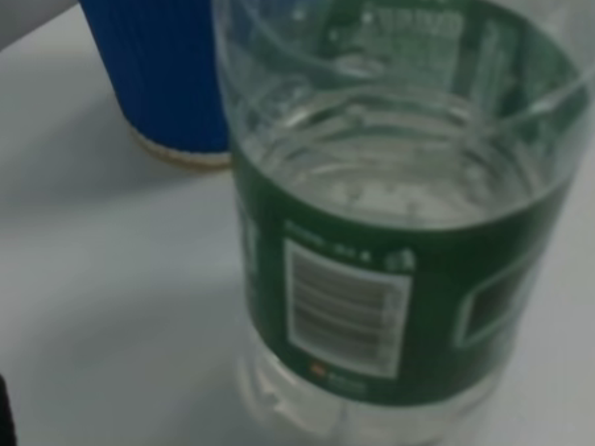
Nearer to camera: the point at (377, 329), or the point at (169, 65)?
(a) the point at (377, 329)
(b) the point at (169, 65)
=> a
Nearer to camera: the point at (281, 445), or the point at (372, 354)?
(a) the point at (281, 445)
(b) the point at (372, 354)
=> b
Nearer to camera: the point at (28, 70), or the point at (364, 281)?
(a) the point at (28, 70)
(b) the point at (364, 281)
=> b
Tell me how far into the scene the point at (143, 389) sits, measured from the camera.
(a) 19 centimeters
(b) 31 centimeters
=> a
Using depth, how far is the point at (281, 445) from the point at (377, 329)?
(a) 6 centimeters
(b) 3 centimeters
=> a
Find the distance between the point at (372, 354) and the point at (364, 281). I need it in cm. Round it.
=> 2 centimeters
